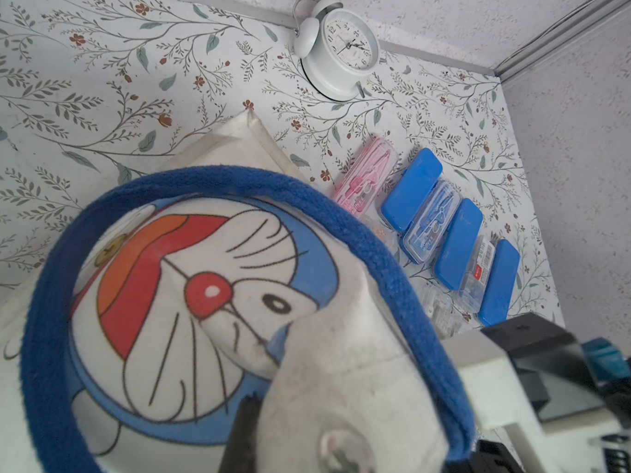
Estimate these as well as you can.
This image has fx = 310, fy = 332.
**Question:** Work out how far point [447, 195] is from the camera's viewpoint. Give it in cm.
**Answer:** I'd estimate 55.0 centimeters.

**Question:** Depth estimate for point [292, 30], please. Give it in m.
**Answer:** I'd estimate 0.465 meters.

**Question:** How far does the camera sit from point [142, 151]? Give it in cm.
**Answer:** It's roughly 32.4 centimeters from the lens.

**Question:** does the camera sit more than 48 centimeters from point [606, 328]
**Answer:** yes

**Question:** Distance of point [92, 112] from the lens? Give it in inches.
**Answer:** The camera is 12.0 inches from point [92, 112].

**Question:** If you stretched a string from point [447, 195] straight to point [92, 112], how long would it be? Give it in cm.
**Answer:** Roughly 52.1 centimeters.

